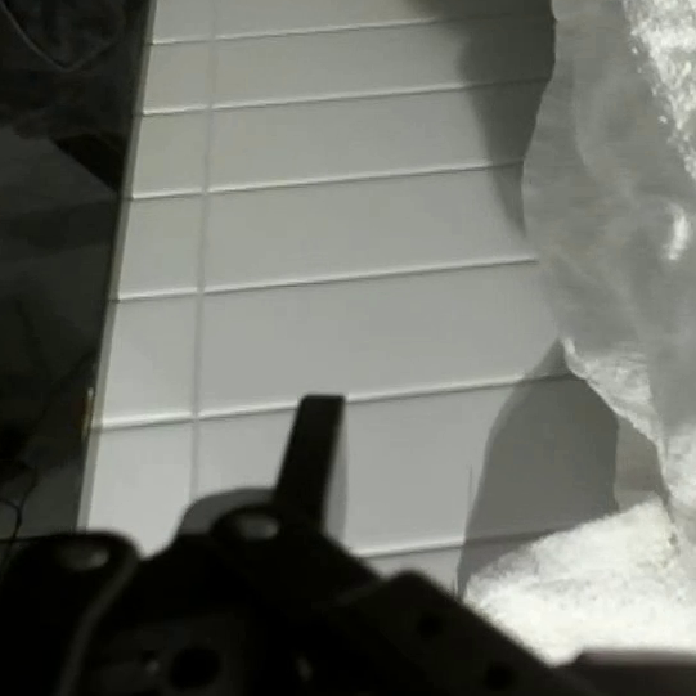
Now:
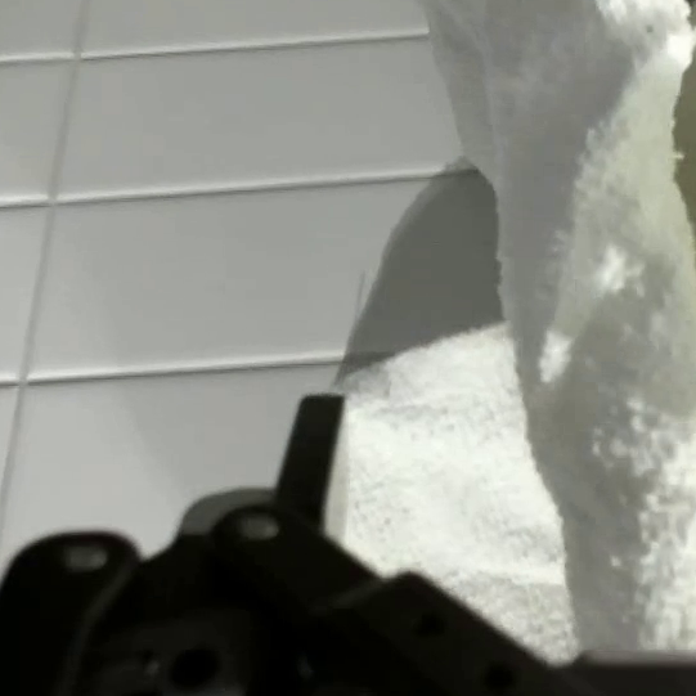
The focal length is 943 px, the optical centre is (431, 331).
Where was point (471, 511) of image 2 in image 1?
hidden
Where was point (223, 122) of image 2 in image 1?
[333, 345]
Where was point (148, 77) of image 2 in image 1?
[266, 309]
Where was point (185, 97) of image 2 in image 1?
[299, 324]
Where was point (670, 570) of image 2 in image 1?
out of view
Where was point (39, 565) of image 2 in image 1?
on the gripper
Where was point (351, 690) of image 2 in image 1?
on the gripper
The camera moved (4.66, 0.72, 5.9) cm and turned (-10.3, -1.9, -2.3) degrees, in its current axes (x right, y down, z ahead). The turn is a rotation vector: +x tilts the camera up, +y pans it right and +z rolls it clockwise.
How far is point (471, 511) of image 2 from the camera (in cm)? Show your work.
In image 1: hidden, so can't triangulate
Depth by eye ≈ 25.2 cm
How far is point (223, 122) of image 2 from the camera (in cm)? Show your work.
In image 1: (333, 345)
Lens distortion: small
With the camera's turn undone = (333, 345) rotated by (10.3, 1.9, 2.3) degrees = (366, 171)
Parallax in x = 366 − 223 = 143 px
Pixels from centre = 366 − 431 = -65 px
Depth = (focal length × move right − pixels from centre × move ahead) ÷ parallax = (943 × 4.66 − (-65) × 5.9) ÷ 143 = (4394.38 − (-383.5)) ÷ 143 = 4777.88 ÷ 143 = 33.4 cm
